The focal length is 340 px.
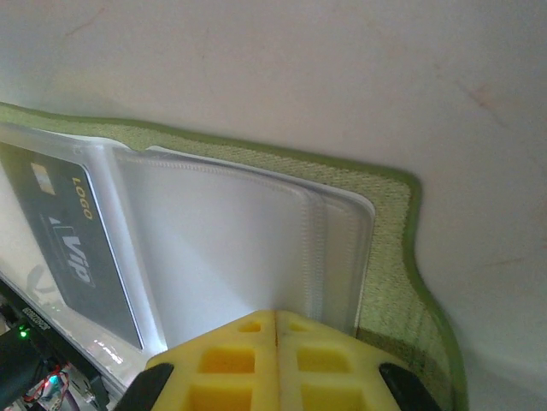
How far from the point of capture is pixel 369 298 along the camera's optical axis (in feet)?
0.246

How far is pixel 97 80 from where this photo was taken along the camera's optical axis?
0.101 meters

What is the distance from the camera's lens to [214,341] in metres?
0.073

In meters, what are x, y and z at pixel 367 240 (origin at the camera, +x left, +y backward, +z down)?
(-0.020, -0.069, 0.007)

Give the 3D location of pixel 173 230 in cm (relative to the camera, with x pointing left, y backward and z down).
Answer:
(3.0, -10.3, 0.8)

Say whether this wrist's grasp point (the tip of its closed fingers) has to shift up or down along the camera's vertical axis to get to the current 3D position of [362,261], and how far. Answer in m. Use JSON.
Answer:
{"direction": "up", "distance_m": 0.022}

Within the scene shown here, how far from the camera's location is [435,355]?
0.233ft

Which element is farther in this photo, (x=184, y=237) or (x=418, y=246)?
(x=184, y=237)

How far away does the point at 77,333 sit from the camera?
0.927ft

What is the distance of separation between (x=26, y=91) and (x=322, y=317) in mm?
140

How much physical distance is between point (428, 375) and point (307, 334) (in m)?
0.028

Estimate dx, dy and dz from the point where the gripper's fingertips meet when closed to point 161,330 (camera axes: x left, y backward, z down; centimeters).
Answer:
(4.7, -4.3, 1.8)

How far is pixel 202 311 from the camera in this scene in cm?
11.3

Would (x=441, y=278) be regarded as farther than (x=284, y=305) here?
No

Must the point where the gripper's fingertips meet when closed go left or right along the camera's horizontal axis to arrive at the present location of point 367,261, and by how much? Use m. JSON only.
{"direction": "right", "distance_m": 0.019}

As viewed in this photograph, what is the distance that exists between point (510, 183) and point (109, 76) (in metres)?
0.101

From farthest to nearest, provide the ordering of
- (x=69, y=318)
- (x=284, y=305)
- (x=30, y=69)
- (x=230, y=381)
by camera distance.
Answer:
(x=69, y=318), (x=30, y=69), (x=284, y=305), (x=230, y=381)

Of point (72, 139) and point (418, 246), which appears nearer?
point (418, 246)

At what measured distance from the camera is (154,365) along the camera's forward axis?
2.49 inches

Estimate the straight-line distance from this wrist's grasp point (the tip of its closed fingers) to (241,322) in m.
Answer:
0.016

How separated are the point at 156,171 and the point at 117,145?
18 mm

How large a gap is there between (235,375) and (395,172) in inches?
1.83

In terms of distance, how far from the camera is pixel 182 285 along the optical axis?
0.113 m

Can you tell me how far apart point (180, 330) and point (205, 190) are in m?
0.067

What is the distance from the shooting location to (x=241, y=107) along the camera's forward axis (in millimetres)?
75

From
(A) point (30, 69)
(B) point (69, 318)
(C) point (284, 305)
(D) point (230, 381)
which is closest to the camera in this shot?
(D) point (230, 381)

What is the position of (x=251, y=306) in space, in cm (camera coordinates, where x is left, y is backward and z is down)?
(0.6, -9.8, 2.9)
